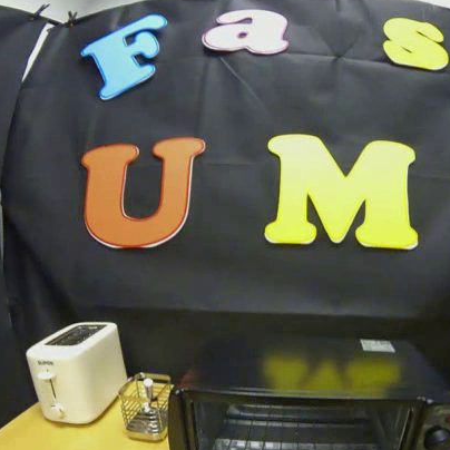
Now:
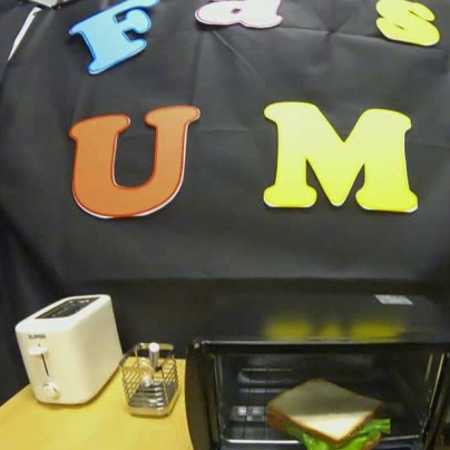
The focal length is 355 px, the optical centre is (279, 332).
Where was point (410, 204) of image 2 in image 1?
[410, 241]
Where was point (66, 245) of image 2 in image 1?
[78, 271]
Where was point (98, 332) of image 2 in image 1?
[103, 360]
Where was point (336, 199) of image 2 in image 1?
[336, 236]
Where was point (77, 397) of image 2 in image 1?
[81, 418]
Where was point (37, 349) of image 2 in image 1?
[45, 374]
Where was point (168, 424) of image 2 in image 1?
[161, 449]
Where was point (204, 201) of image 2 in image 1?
[208, 234]
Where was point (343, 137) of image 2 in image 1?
[345, 172]
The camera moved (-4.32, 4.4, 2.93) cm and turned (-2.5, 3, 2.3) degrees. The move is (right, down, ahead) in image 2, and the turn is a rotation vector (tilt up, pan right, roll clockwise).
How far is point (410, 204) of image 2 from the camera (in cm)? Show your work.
Same point in image 1: (410, 241)
Lens distortion: too large to triangulate
Depth by eye ≈ 67.5 cm
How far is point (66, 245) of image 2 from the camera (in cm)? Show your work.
Same point in image 1: (78, 271)
Lens distortion: too large to triangulate
Depth by eye ≈ 65.4 cm
